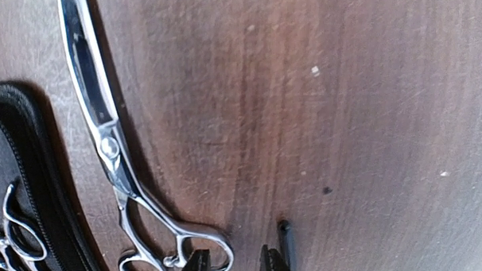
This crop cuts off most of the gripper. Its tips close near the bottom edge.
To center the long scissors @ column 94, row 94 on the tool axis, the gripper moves 2.0 inches left and 2.3 inches up.
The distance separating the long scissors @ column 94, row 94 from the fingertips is 3.1 inches.
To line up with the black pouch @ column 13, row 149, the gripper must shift left.
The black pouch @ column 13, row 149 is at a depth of 2.8 inches.
